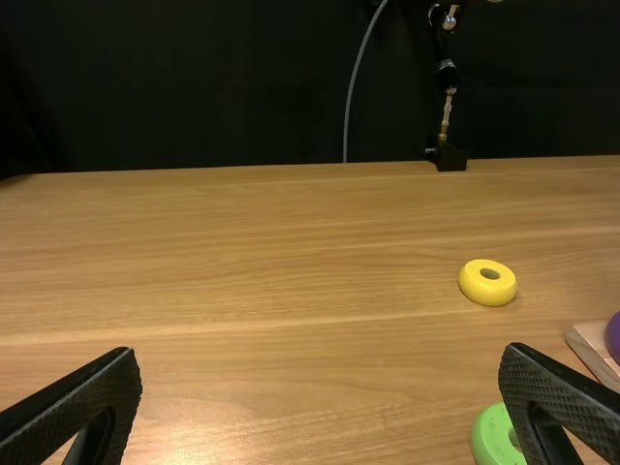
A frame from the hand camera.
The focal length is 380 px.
[request] What depth does the camera see the spot at column 192, row 107 at, in inches?
[reply] about 25.2 in
[request] Which one is more in the foreground, the spot at column 68, row 275 or the spot at column 543, row 127?
[reply] the spot at column 68, row 275
[request] From where this photo was taken, how far away is the spot at column 265, row 77, in inches?
[reply] about 24.8 in
[request] Estimate depth: the spot at column 252, row 273. Report lengths in inches.
[reply] about 14.4 in
[request] Let me know the depth of the spot at column 591, row 16. Report lengths in inches.
[reply] about 24.9 in
[request] Along the viewing direction, how far away is the spot at column 171, row 255, in inches?
[reply] about 15.5 in
[request] If you stretched a string from the spot at column 265, row 77 straight to the spot at column 171, row 255, how long would it be, in inches?
[reply] about 14.7 in
